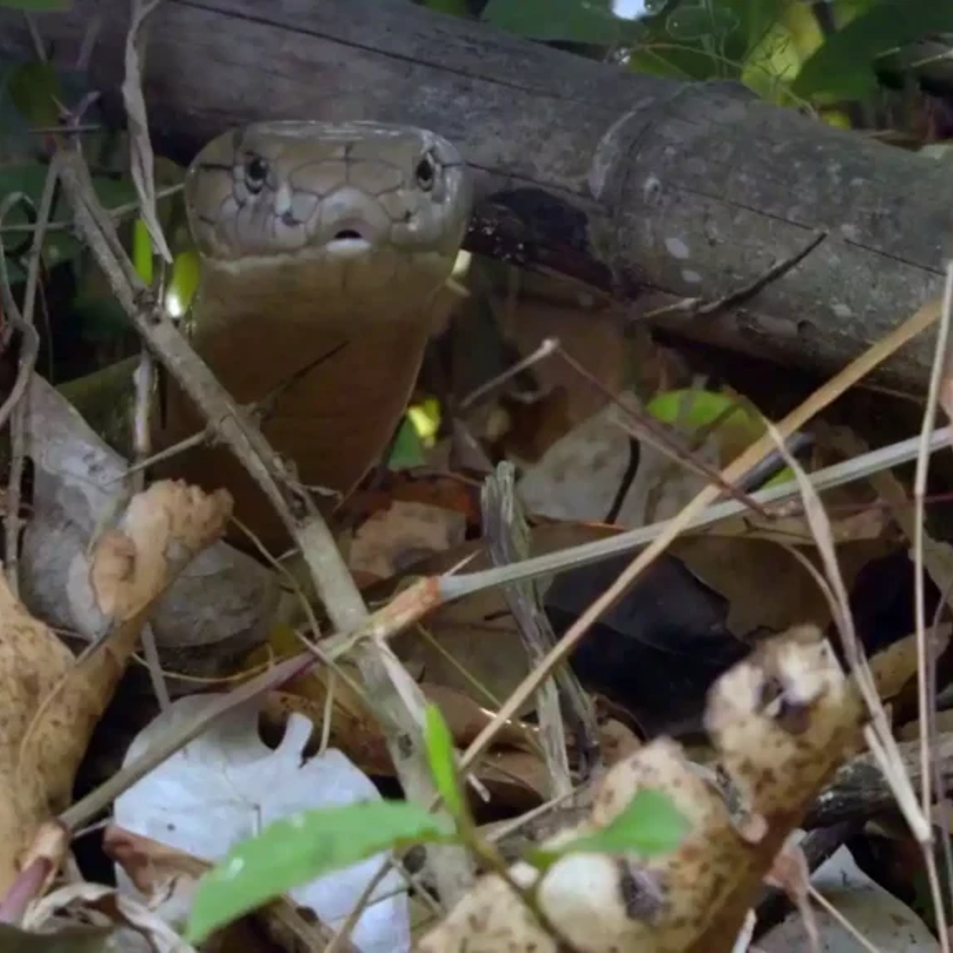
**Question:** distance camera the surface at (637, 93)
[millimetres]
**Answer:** Roughly 589 millimetres from the viewpoint.

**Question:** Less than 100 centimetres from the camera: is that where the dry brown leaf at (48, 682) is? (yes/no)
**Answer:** Yes.

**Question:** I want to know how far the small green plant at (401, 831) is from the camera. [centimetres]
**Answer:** Roughly 31.9 centimetres.

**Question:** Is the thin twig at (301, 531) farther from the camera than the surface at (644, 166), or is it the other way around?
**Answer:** My answer is the surface at (644, 166).

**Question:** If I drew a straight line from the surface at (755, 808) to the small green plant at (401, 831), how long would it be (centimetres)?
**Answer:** 6.5 centimetres

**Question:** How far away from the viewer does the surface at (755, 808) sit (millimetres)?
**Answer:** Somewhere near 364 millimetres.

